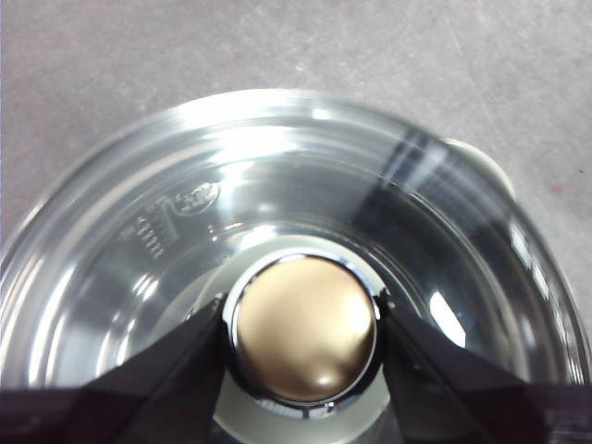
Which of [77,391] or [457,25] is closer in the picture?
[77,391]

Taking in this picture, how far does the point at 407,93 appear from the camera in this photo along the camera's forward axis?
41.8cm

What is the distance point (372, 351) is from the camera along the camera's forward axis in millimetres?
109

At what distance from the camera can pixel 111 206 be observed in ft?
0.652

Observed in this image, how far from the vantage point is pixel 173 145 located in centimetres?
20.4

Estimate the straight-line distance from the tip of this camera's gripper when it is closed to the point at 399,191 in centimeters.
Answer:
10.6

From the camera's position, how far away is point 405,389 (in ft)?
0.327

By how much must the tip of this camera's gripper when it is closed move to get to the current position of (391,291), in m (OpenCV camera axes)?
(0.048, 0.010, 0.093)

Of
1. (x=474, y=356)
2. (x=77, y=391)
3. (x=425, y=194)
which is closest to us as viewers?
(x=77, y=391)

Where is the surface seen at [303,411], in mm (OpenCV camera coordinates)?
(0, 46, 102)

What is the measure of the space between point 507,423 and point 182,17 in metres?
0.462

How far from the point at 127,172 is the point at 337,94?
0.258 metres

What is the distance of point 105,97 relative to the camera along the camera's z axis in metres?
0.379

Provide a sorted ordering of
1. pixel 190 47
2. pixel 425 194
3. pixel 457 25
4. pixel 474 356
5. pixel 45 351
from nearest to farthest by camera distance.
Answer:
1. pixel 474 356
2. pixel 45 351
3. pixel 425 194
4. pixel 190 47
5. pixel 457 25

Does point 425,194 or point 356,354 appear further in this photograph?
point 425,194

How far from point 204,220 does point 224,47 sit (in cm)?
26.2

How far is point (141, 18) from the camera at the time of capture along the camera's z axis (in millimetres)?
421

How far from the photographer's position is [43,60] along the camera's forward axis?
39.2cm

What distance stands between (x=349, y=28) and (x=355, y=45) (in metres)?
0.025

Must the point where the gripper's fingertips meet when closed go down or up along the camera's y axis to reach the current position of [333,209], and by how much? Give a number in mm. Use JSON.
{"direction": "up", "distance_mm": 34}

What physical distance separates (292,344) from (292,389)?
0.010 metres

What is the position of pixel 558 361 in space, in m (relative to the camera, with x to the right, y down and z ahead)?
(0.107, 0.058, 0.177)

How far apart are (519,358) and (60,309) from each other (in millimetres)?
205

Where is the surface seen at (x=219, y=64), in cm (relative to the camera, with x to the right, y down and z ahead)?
(-8.0, -15.3, 40.7)

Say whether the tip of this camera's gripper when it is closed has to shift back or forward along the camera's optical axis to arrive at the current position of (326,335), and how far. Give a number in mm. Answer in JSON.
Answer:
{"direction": "back", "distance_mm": 27}

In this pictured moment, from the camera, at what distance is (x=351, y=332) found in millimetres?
107

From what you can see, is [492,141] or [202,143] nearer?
[202,143]
